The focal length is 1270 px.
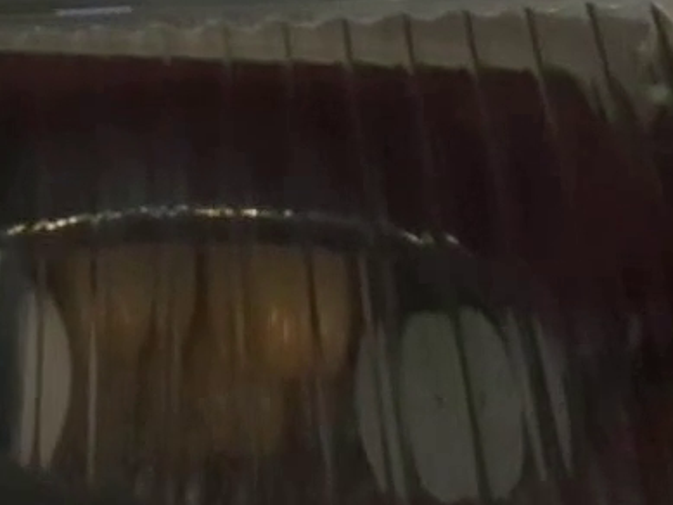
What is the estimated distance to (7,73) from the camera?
0.250 metres

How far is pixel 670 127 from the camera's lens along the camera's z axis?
26.5cm

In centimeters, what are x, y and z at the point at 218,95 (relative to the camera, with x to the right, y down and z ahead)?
(-2.4, -3.1, 25.3)

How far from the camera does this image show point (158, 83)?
25.3 centimetres

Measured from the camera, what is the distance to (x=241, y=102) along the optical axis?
0.254 metres

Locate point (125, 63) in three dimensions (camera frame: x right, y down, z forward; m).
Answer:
(-0.043, -0.039, 0.254)

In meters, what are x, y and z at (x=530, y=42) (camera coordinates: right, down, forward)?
(0.039, -0.044, 0.271)

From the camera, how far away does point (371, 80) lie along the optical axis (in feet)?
0.855

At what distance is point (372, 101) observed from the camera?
0.258m

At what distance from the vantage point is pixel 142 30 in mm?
257

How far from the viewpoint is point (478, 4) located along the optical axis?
0.897 ft

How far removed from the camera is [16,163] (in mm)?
241
